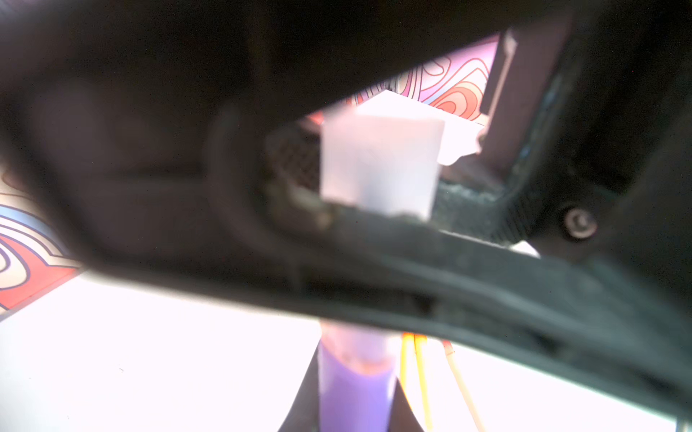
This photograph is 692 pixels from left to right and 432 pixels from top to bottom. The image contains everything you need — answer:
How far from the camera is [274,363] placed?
0.313m

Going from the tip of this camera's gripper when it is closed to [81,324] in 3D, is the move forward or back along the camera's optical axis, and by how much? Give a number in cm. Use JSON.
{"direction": "forward", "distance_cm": 26.7}

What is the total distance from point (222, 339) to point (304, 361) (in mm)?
121

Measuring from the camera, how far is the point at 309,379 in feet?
0.235

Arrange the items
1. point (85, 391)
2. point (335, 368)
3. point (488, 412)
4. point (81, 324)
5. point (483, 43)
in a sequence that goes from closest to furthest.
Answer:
point (483, 43)
point (335, 368)
point (488, 412)
point (85, 391)
point (81, 324)

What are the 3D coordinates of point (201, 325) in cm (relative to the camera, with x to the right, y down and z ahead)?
(-21.2, 15.3, 34.8)

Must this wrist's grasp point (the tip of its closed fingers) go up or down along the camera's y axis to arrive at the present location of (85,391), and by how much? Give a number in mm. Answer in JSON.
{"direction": "down", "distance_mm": 163}

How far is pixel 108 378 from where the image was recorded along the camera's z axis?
0.315 metres

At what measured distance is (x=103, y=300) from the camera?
0.384 m

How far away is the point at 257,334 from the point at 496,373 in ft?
1.012

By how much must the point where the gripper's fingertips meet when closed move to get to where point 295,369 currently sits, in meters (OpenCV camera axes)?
(-0.067, 0.136, 0.213)

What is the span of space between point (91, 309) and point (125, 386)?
0.149 meters

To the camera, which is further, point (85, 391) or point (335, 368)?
point (85, 391)

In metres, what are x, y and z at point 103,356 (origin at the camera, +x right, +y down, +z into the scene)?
(-0.336, 0.185, 0.332)

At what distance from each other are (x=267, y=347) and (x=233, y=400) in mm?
62

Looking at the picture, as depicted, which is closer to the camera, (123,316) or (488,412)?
(488,412)

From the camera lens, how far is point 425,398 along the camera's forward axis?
0.918 ft

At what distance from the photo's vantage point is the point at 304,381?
0.072 m

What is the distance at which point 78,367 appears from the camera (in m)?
0.326

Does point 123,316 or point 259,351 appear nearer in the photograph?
point 259,351

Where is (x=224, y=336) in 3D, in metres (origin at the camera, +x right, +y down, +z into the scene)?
(-0.173, 0.162, 0.338)

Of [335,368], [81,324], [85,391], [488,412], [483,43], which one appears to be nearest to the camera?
[483,43]

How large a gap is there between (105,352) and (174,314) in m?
0.089

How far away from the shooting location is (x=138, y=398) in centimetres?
29.9

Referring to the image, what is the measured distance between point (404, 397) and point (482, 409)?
292 millimetres

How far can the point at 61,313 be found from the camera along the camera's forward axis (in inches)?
14.73

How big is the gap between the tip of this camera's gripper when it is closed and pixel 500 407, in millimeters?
291
